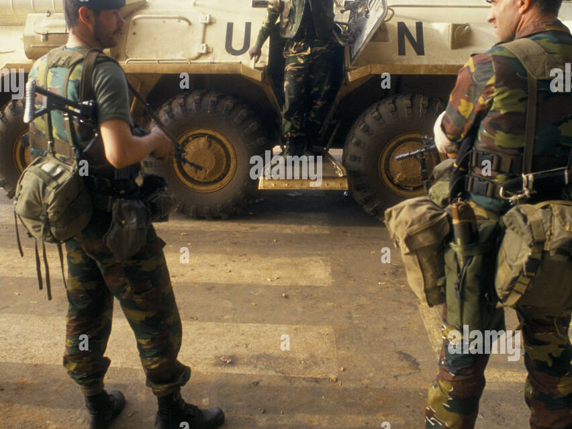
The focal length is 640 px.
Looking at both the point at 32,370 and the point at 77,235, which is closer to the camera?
the point at 77,235

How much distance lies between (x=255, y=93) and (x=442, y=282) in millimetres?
4288

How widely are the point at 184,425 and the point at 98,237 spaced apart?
0.88 meters

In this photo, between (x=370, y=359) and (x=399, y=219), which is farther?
(x=370, y=359)

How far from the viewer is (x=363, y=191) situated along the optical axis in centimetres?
576

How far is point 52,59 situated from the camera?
8.04ft

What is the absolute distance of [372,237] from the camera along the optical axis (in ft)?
18.3

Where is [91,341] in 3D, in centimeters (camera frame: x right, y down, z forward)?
(-80, 52, 266)

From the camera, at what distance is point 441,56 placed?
5592mm

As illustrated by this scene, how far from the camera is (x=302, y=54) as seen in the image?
541 centimetres

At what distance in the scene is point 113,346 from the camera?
3.55 metres

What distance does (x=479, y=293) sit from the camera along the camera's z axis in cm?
212

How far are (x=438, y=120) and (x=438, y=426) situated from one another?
1.07 meters

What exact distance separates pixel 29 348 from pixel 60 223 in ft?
4.92

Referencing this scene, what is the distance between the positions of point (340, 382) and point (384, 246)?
228 centimetres

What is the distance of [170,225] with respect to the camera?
591cm

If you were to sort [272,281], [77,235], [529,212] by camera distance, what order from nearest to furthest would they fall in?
[529,212], [77,235], [272,281]

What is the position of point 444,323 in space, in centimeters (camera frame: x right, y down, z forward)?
(55, 38, 224)

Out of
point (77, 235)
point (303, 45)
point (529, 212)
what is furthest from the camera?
point (303, 45)

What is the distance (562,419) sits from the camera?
7.32ft

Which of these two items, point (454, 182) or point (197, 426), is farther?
point (197, 426)

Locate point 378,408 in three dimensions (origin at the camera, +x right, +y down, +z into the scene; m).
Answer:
(0.42, 0.89, 2.96)

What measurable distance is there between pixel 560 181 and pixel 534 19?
0.55 m
